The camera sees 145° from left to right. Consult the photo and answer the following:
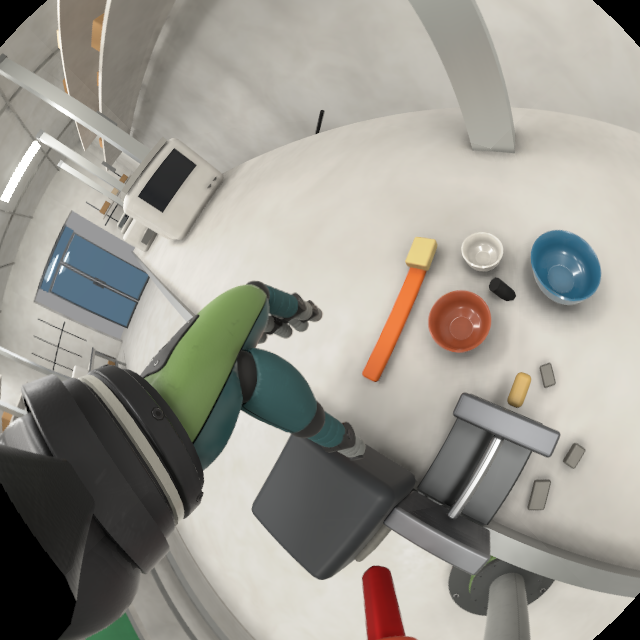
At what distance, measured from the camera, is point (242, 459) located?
1.594 m

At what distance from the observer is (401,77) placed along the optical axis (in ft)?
3.179

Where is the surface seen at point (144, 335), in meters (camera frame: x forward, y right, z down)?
(4.130, -3.432, 0.303)

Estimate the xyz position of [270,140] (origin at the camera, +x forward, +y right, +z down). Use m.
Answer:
(2.125, -0.510, -1.851)

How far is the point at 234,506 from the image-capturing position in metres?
1.465

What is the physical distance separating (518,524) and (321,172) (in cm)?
92.4

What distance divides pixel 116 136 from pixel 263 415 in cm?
204.4

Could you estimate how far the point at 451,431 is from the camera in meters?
0.257

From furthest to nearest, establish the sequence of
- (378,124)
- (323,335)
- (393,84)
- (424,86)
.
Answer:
(393,84)
(424,86)
(378,124)
(323,335)

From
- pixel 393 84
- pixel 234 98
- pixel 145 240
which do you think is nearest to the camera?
pixel 393 84

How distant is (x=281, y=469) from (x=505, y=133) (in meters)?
0.676

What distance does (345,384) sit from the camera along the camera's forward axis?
0.397m

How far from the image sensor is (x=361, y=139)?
0.661 m

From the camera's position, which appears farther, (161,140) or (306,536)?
(161,140)

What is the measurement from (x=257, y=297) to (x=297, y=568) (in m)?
1.783

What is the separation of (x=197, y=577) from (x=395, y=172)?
3304 mm

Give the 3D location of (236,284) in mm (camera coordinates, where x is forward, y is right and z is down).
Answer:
(720, -248, -105)

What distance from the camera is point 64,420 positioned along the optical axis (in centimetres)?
3.1

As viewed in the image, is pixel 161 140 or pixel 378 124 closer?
pixel 378 124

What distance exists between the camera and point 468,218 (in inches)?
14.48

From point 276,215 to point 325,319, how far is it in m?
0.452

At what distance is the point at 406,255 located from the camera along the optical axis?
16.49 inches
